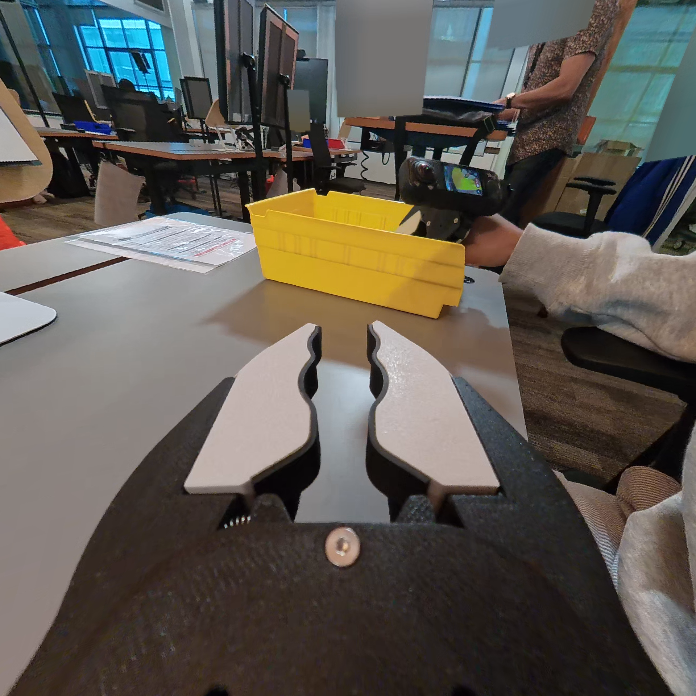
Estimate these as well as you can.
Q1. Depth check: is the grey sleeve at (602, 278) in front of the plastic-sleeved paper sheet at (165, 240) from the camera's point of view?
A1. Yes

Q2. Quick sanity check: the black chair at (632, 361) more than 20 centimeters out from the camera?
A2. Yes

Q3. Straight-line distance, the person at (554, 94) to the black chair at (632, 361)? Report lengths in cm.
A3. About 197.0 centimeters

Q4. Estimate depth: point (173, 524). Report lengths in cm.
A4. About 5.7 centimeters

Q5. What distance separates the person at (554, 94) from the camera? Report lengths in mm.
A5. About 1507 millimeters

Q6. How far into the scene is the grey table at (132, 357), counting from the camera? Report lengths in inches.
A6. About 11.1 inches

